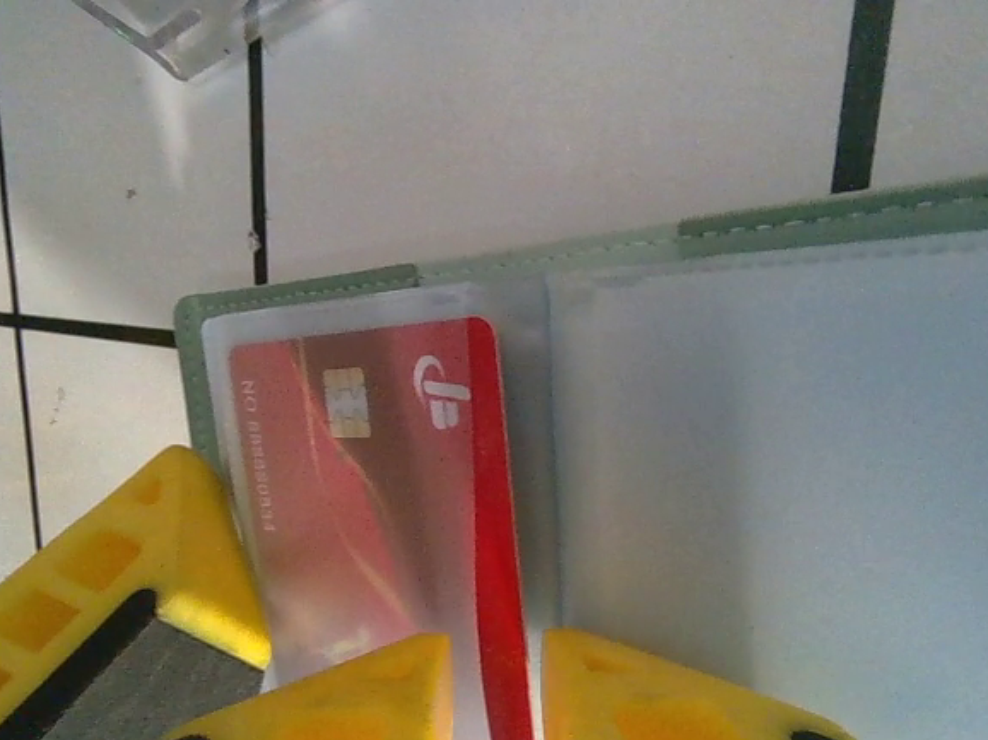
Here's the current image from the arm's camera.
Question: Does the left half of the photo contain more or less of the holder at pixel [788, 479] than the right half?
Answer: less

Question: If you stood where the camera is, facing the same way, which way, right or left, would you turn your head to look straight at the holder at pixel [788, 479]?
Answer: right

